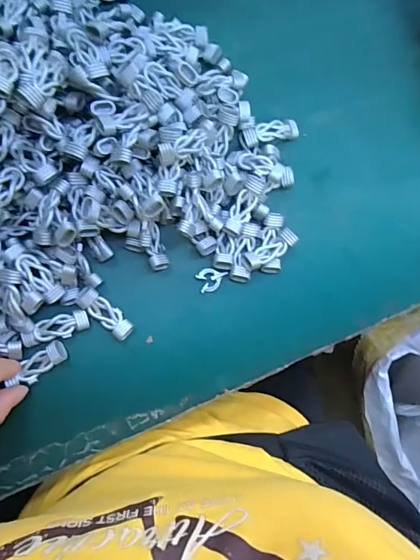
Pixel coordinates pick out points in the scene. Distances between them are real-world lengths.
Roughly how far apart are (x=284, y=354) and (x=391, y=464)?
0.342m

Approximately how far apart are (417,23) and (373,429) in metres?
0.459

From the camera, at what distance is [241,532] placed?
177 mm

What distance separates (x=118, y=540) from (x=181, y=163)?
225 mm

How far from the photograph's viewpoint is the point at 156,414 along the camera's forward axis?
294mm

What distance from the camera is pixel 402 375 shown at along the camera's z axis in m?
0.754

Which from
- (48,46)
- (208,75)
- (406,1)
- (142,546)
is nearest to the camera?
(142,546)

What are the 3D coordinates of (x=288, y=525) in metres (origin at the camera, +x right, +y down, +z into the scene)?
(0.035, 0.108, 0.176)

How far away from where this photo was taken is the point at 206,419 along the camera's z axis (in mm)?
340

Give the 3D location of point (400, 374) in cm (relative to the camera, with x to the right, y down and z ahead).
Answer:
(36.2, 17.8, 75.7)

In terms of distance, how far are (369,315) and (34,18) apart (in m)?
0.324

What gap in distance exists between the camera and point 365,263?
12.82 inches

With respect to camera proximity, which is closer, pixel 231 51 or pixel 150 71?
pixel 150 71

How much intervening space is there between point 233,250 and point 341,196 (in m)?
0.104

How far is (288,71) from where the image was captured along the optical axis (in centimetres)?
33.2

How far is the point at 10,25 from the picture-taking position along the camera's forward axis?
0.259 meters

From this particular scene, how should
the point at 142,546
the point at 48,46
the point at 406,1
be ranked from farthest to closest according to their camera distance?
the point at 406,1, the point at 48,46, the point at 142,546

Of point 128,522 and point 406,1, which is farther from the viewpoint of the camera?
point 406,1

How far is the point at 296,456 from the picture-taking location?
0.324 m

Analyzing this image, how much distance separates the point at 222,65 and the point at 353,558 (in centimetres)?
31.7

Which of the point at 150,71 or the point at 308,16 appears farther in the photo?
the point at 308,16

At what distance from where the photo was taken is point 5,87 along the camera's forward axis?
0.767 feet

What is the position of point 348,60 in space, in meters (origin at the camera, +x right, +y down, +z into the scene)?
(0.118, -0.186, 0.340)
